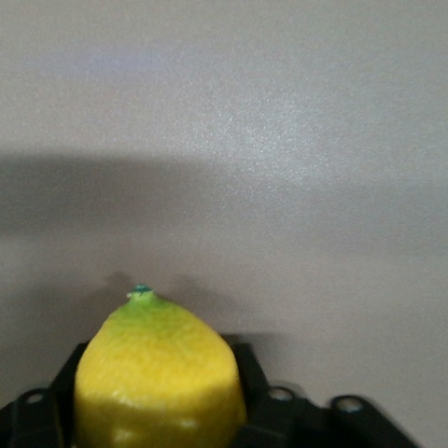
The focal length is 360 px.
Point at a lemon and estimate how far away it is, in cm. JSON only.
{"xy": [159, 385], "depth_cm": 10.1}
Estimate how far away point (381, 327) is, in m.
0.155
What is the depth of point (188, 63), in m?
0.133
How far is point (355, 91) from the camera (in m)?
0.138
